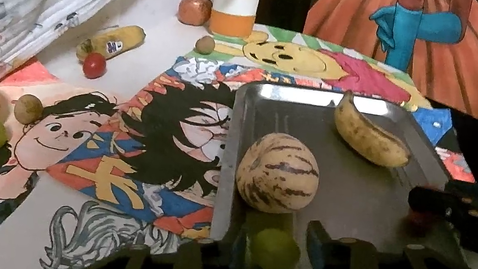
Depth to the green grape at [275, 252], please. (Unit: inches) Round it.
6in.

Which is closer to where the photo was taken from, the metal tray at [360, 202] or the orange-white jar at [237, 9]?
The metal tray is nearer.

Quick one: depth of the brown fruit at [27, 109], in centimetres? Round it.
Close to 20cm.

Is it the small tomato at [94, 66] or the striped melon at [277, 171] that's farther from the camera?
I'd go with the small tomato.

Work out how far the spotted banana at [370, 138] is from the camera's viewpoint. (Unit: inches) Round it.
10in from the camera.

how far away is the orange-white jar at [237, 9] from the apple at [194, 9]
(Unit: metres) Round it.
About 0.09m apart.

